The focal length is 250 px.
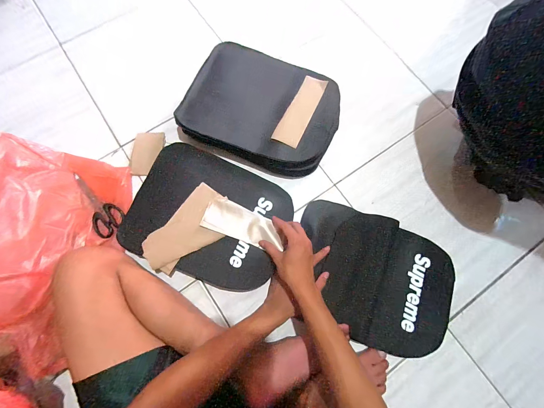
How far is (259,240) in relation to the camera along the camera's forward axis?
0.55 meters

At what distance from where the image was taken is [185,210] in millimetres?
543

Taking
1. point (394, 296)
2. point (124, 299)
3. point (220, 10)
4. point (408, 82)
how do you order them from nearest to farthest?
point (124, 299) → point (394, 296) → point (408, 82) → point (220, 10)

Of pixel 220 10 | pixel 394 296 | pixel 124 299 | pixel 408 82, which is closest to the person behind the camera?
pixel 124 299

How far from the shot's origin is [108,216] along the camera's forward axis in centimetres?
56.5

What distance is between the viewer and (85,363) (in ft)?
1.29

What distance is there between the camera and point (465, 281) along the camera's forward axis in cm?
57.2

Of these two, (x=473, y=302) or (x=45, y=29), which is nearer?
(x=473, y=302)

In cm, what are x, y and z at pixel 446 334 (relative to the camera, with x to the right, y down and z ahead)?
(38.4, 28.9, 54.5)

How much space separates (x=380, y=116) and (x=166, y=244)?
23.95 inches

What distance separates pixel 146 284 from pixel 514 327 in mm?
795

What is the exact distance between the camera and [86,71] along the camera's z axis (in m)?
0.67

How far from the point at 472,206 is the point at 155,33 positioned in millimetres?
970

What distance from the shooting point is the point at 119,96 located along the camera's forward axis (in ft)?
2.25

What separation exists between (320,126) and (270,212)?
23.7 cm

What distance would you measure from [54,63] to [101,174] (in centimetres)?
37.5

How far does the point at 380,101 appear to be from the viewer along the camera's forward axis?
64.1cm

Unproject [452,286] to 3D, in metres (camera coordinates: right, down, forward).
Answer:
(0.409, 0.187, 0.560)

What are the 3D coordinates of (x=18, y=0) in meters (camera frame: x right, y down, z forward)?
(-0.717, -0.574, 0.695)

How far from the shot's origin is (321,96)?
23.24 inches

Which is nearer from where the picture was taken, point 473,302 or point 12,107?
point 473,302

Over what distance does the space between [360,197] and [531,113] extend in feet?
1.05

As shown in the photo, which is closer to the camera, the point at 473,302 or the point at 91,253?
the point at 91,253
